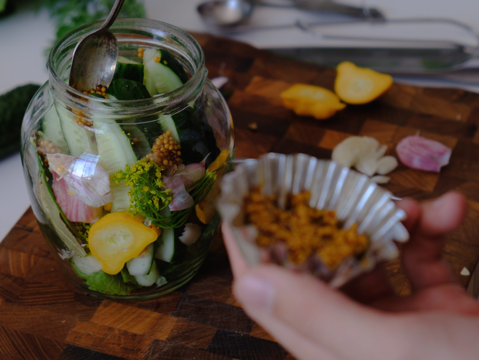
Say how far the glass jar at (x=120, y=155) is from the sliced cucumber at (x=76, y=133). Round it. approximately 3 centimeters
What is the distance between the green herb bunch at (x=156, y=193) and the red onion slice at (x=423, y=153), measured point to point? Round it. approximately 22 centimeters
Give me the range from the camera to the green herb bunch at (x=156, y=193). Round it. approximately 35 centimeters
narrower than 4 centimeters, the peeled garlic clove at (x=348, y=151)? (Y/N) Y
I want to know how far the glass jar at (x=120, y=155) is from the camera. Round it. approximately 35 centimeters
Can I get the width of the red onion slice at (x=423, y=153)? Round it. approximately 2 centimeters
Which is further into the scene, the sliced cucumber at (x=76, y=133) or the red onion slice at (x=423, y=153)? the red onion slice
